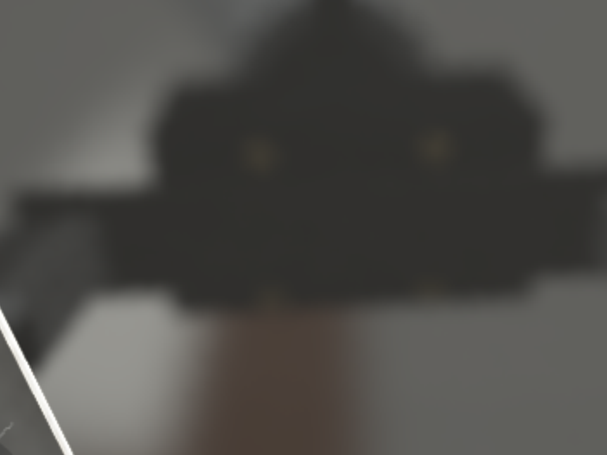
**Give the depth of the phone at x=320, y=256 relative to the camera. Reply in plain English.**
Its depth is about 8.9 centimetres.

**How far off is the point at x=173, y=320 from whoever took this picture? Reply in plain English.**
9.3 centimetres.

**How far is the point at x=504, y=286 from me, looking through this camera? Reply in plain English.**
9.0 centimetres or so.

**From the camera, how far is the point at x=85, y=108? Reply in plain English.**
Maybe 8.3 centimetres.

**Find the depth of the point at x=322, y=407. Reply in plain English.**
I'd say 9.7 centimetres.

**Please tell me the depth of the point at x=464, y=57 as seen from the camera. Reply in plain English.**
About 8.0 centimetres from the camera.

**distance from the point at x=173, y=320 to the phone at x=320, y=256? Reply in plain English.**
Roughly 1.8 centimetres in a straight line.

